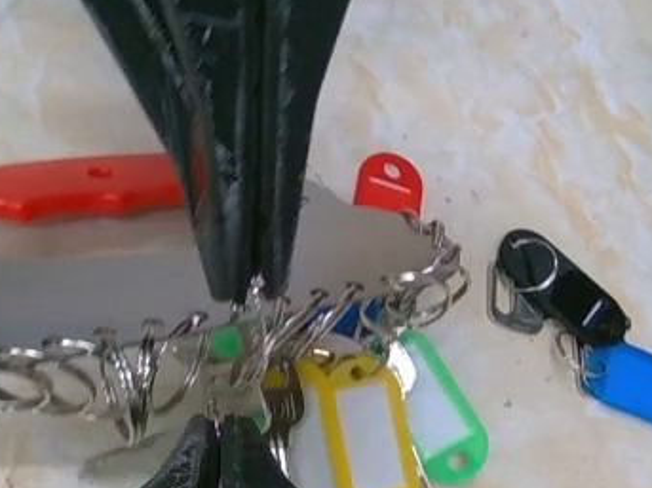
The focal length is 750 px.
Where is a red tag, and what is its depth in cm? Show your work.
Location: (390, 183)
Edges: (357, 176), (421, 187)
Apparent size = sqrt((421 - 357)**2 + (187 - 176)**2) = 65 px
Actual size ~ 2.0 cm
Depth = focal length * actual size / apparent size = 750 * 2.0 / 65 = 23.1 cm
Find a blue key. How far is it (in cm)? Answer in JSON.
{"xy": [635, 382], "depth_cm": 23.5}
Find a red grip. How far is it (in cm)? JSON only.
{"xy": [99, 185], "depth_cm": 20.3}
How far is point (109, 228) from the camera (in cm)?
20.6
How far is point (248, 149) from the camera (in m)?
0.120
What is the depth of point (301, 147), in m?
0.122
